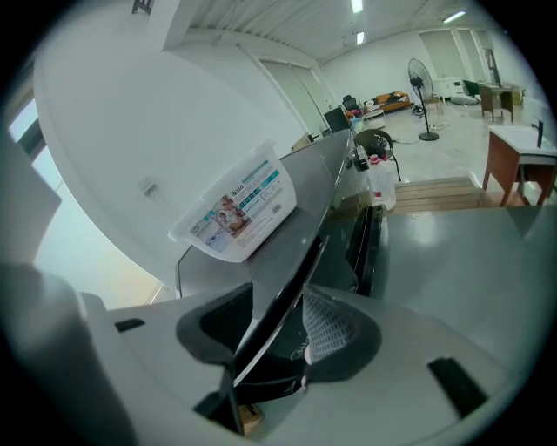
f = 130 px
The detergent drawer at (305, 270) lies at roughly 12.6 centimetres from the camera.
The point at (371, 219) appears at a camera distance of 26.0 centimetres.
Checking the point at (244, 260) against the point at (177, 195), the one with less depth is the point at (244, 260).
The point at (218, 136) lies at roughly 83.9 centimetres from the camera.
